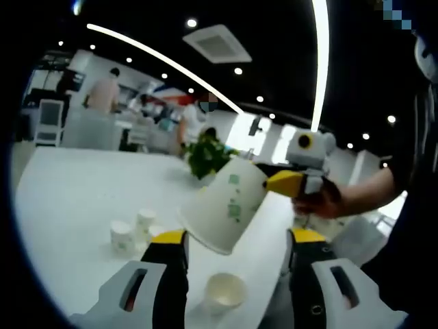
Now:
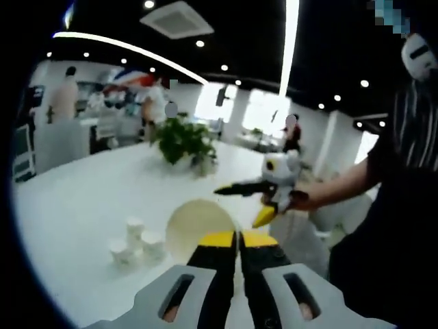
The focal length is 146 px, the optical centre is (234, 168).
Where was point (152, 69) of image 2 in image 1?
[190, 90]
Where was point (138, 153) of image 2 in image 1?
[166, 163]
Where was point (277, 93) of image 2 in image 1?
[309, 128]
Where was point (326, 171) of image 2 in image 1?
hidden
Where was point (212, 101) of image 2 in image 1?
[245, 131]
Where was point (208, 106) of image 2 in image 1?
[240, 136]
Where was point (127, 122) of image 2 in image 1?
[160, 135]
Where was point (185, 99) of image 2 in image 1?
[218, 126]
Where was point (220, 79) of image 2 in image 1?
[254, 111]
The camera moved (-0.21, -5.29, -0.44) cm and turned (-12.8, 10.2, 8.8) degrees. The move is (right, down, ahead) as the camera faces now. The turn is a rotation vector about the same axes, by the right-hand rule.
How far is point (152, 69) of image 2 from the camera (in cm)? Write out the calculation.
Match in image 1: (190, 90)
Lens distortion: too large to triangulate
Depth by eye ≈ 395.5 cm
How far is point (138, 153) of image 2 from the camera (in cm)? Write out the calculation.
Match in image 1: (166, 163)
Lens distortion: too large to triangulate
Depth by eye ≈ 91.1 cm
